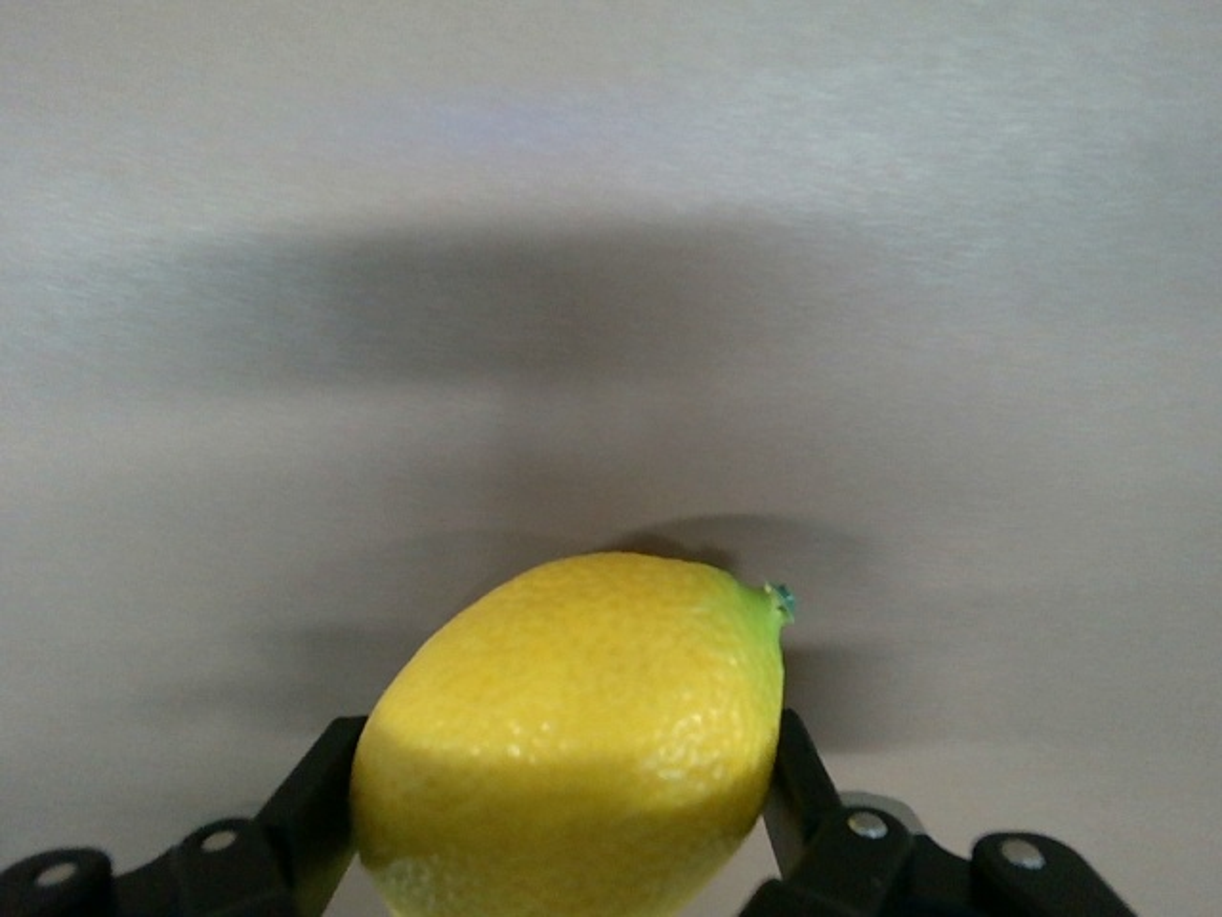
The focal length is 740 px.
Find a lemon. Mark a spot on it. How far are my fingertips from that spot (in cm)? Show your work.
Where the fingertips would meet: at (566, 730), depth ≈ 16.4 cm
Lemon: at (566, 755), depth ≈ 11.0 cm
Forward = object depth - fingertip depth = 11.0 - 16.4 = -5.4 cm
Right of the fingertips ≈ 0.3 cm
Down from the fingertips ≈ -1.6 cm
Total distance = sqrt(forward^2 + right^2 + down^2) = sqrt((-5.4)^2 + 0.3^2 + (-1.6)^2) = 5.6 cm
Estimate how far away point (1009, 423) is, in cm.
13.8
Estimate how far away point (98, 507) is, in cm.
16.2
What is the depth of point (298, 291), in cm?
14.3
